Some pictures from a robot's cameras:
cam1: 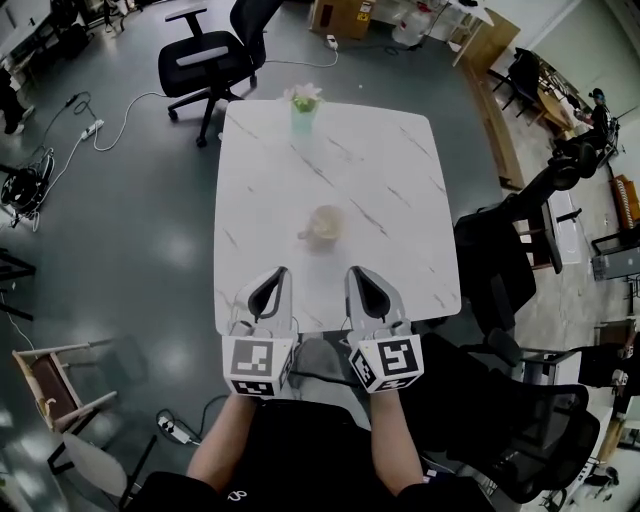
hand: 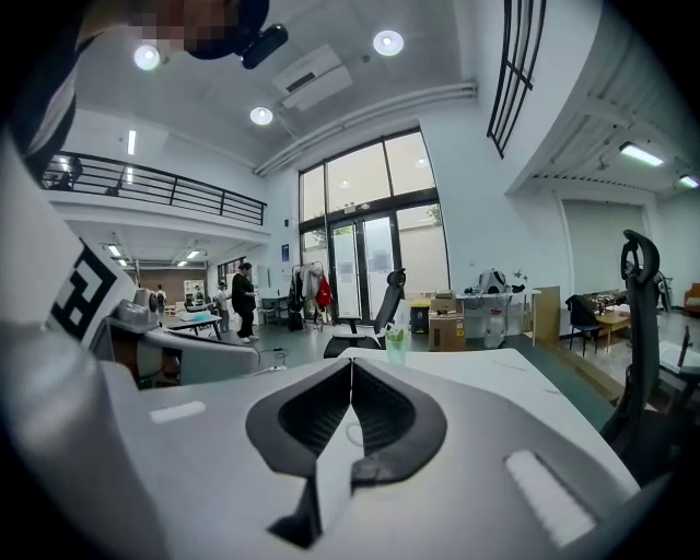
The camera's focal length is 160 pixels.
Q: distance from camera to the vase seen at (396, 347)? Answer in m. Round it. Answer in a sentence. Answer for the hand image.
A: The vase seen at (396, 347) is at a depth of 0.6 metres.
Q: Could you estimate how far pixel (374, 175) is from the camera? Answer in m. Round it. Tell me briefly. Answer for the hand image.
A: The image puts pixel (374, 175) at a depth of 3.4 metres.
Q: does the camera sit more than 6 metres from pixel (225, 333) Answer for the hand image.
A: no
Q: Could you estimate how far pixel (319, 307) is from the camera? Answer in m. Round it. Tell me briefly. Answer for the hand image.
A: Pixel (319, 307) has a depth from the camera of 3.5 metres.
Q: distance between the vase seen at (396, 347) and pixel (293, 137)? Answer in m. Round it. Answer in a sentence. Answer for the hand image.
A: The real-world distance between the vase seen at (396, 347) and pixel (293, 137) is approximately 5.3 metres.
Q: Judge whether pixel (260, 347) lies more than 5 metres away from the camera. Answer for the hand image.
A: no
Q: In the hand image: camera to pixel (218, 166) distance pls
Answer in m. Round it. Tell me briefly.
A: In camera coordinates, pixel (218, 166) has a depth of 3.2 metres.
